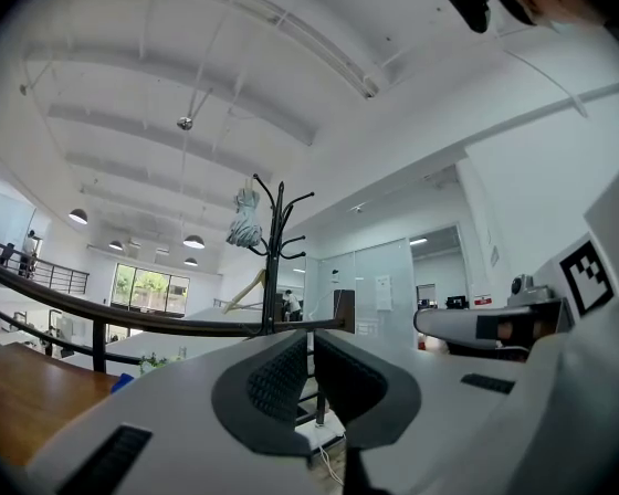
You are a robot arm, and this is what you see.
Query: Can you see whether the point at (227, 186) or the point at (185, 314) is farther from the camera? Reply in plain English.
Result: That's the point at (185, 314).
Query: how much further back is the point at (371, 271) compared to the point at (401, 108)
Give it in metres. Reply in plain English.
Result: The point at (371, 271) sits 1.96 meters further back.
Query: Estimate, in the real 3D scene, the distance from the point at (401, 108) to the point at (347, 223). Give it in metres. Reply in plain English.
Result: They're about 2.88 meters apart.
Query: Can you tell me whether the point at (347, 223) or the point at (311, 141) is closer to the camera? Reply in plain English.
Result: The nearer one is the point at (311, 141).
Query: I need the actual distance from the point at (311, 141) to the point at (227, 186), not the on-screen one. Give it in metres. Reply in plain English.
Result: My estimate is 2.31 meters.
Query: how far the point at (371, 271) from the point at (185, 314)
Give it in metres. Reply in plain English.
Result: ~7.40 meters
